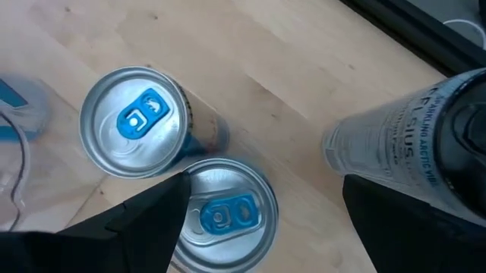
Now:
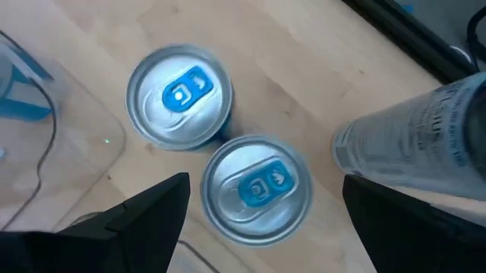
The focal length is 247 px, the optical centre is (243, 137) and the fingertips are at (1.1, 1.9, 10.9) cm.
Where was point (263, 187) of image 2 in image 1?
[225, 216]
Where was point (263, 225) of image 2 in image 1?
[226, 253]
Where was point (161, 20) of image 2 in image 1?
[140, 27]
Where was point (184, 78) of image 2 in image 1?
[138, 102]
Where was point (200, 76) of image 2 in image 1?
[155, 98]
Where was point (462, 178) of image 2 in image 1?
[437, 198]
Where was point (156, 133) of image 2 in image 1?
[114, 162]
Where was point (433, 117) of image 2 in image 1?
[406, 128]
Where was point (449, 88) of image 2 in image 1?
[424, 94]
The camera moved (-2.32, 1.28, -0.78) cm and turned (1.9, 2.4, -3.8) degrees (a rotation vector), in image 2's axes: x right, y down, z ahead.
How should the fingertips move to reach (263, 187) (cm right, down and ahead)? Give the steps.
Match in image 1: (225, 216)
Lens distortion: small
With the camera's turn undone = (225, 216) rotated by (-1.9, -2.4, 3.8) degrees = (209, 224)
Shift in x = 209 - 263 = -54 px
Pixels from centre = 209 - 243 = -34 px
Depth = (focal length * move right - pixels from centre * move ahead) / shift = (247 * (-2.32) - (-34) * (-0.78)) / (-54) = (-573.04 - 26.52) / (-54) = -599.56 / (-54) = 11.1 cm
Right of the camera = (x - centre x) * depth / focal length = (263 - 243) * 11.1 / 247 = 0.9 cm
Down from the camera = (y - centre y) * depth / focal length = (187 - 137) * 11.1 / 247 = 2.2 cm
Offset = (right, down, depth) - fingertips = (0.9, 2.2, 11.1) - (1.1, 1.9, 10.9) = (-0.2, 0.3, 0.2) cm
Between the fingers? yes
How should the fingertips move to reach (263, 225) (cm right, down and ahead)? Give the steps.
Match in image 1: (226, 253)
Lens distortion: small
With the camera's turn undone = (226, 253) rotated by (-1.9, -2.4, 3.8) degrees = (207, 262)
Shift in x = 207 - 263 = -56 px
Pixels from centre = 207 - 243 = -36 px
Depth = (focal length * move right - pixels from centre * move ahead) / shift = (247 * (-2.32) - (-36) * (-0.78)) / (-56) = (-573.04 - 28.08) / (-56) = -601.12 / (-56) = 10.7 cm
Right of the camera = (x - centre x) * depth / focal length = (263 - 243) * 10.7 / 247 = 0.9 cm
Down from the camera = (y - centre y) * depth / focal length = (225 - 137) * 10.7 / 247 = 3.8 cm
Offset = (right, down, depth) - fingertips = (0.9, 3.8, 10.7) - (1.1, 1.9, 10.9) = (-0.2, 1.9, -0.2) cm
Between the fingers? maybe
